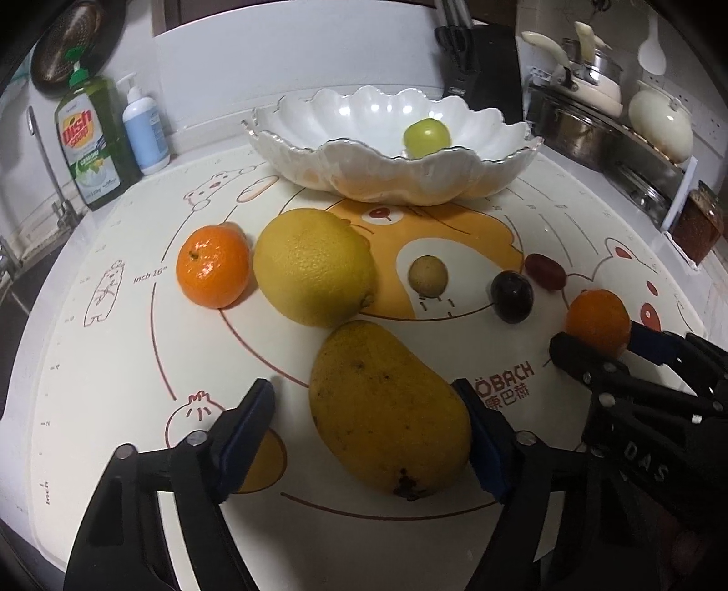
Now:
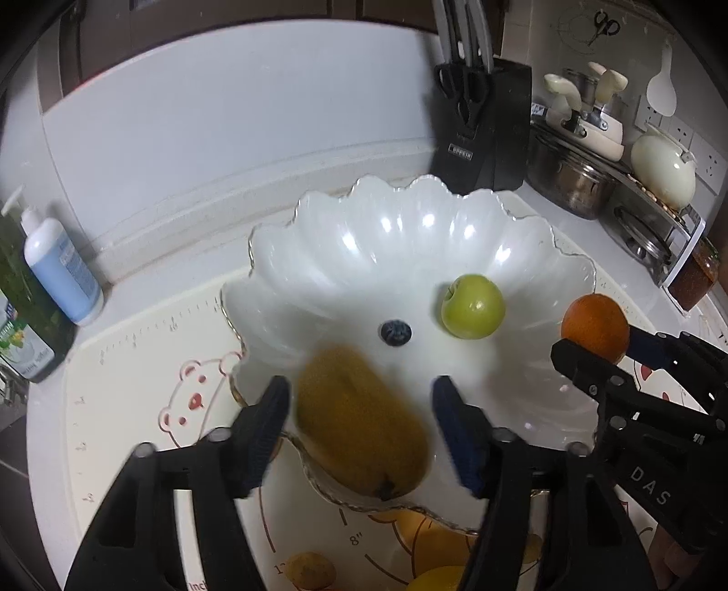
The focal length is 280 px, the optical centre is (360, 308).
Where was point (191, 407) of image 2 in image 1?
[211, 186]
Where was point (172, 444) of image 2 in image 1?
[187, 202]
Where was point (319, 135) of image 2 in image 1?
[347, 73]
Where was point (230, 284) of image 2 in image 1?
[261, 107]
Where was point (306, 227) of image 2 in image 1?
[318, 104]
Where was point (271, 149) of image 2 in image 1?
[311, 78]
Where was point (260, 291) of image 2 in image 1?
[278, 120]
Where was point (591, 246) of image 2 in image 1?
[582, 177]
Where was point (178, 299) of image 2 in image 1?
[225, 152]
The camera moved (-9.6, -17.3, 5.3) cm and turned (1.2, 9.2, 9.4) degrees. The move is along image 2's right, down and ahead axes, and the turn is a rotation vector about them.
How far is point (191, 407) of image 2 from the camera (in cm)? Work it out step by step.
Match in image 1: (211, 186)
Lens distortion: too large to triangulate
Depth ≈ 17.5 cm
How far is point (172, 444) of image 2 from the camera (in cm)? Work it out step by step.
Match in image 1: (187, 202)
Lens distortion: too large to triangulate
Depth ≈ 15.4 cm
